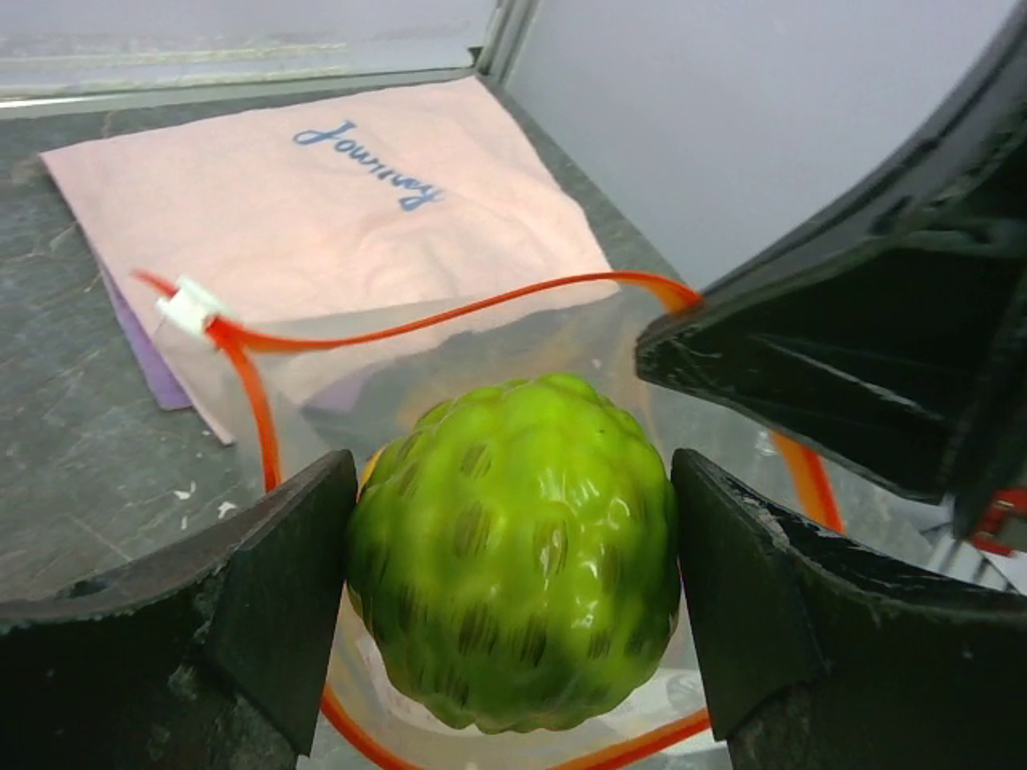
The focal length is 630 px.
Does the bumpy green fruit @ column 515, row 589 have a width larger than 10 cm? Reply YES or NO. NO
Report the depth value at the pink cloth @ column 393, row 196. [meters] ~0.530 m
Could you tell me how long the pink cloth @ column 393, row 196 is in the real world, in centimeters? ~40.1 cm
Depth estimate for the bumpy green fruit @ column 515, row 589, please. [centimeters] ~10.5 cm
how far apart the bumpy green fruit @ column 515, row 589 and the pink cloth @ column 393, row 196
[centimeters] ~48.0 cm
